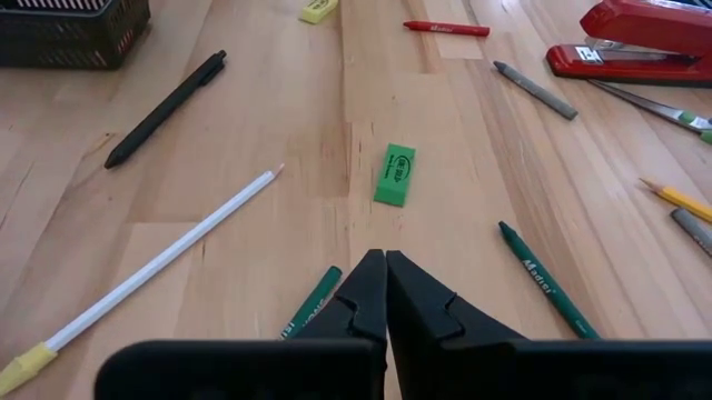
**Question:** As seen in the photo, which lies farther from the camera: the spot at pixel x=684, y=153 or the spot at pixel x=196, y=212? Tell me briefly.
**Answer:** the spot at pixel x=684, y=153

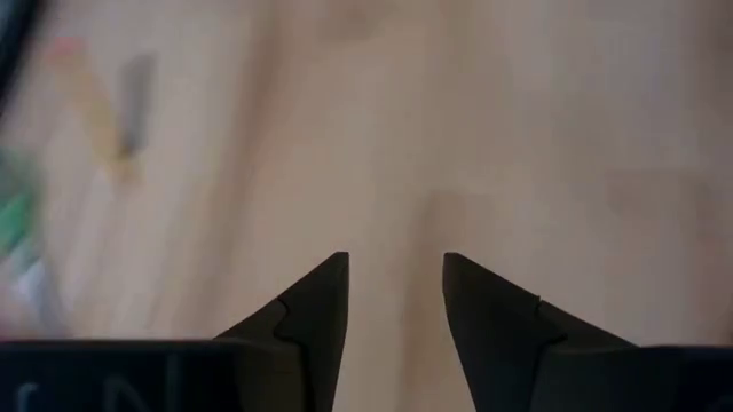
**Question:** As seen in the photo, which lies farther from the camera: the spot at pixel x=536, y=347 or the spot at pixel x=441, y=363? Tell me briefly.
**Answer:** the spot at pixel x=441, y=363

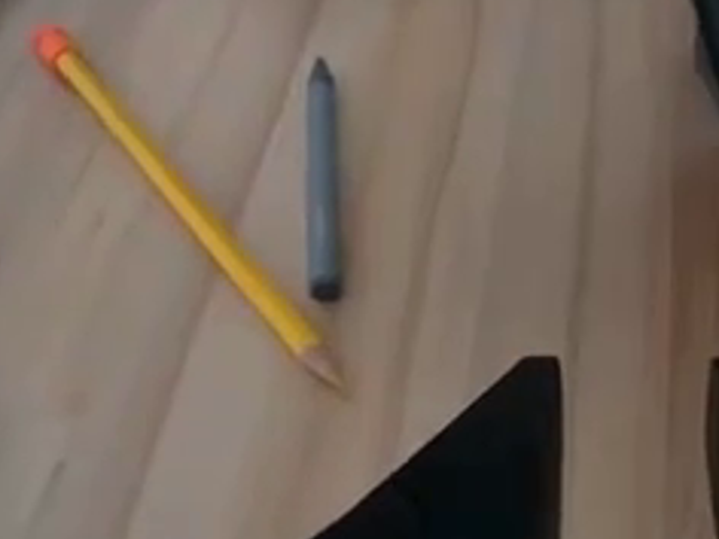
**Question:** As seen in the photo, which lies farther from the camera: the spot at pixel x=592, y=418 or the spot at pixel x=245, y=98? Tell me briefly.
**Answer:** the spot at pixel x=245, y=98

